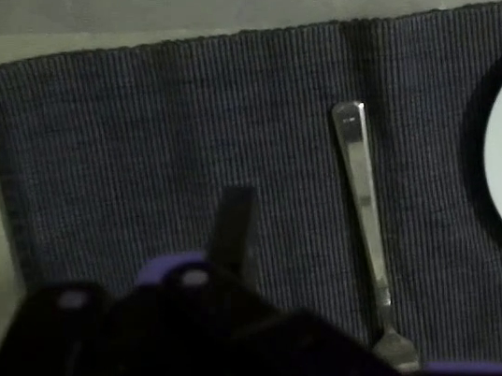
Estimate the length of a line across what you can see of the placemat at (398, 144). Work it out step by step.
Actual size ≈ 18.3 cm
Edge pixels: (383, 19), (424, 357)
Size in the image = sqrt((424 - 383)^2 + (357 - 19)^2) = 340 px
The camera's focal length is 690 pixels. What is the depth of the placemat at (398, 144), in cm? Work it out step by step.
Distance = focal length * actual size / size in the image = 690 * 18.3 / 340 = 37.1 cm
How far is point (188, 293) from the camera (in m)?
0.11
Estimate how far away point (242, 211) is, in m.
0.14
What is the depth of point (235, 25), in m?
0.35
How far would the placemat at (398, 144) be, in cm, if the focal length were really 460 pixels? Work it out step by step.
Distance = focal length * actual size / size in the image = 460 * 18.3 / 340 = 24.8 cm
